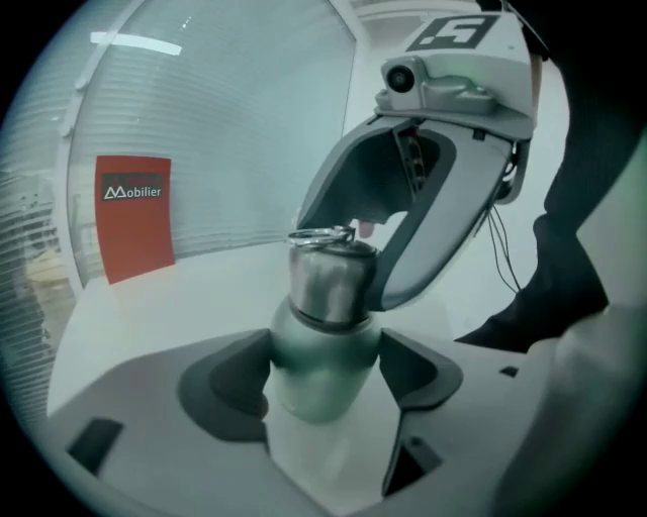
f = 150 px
Along the viewing direction, how far away is the steel travel cup seen at column 321, row 358?
(1) 1.6 cm
(2) 3.1 cm
(3) 6.0 cm
Answer:
3
Say the depth of the surface at column 243, row 328.
(1) 17.7 cm
(2) 33.7 cm
(3) 121.1 cm
(4) 63.8 cm
Answer:
1
How far into the scene is the surface at column 251, row 342, counting from the camera?
(1) 6.2 cm
(2) 3.3 cm
(3) 11.9 cm
Answer:
1
please estimate depth for the surface at column 199, row 286
(1) 23.8 cm
(2) 42.5 cm
Answer:
1
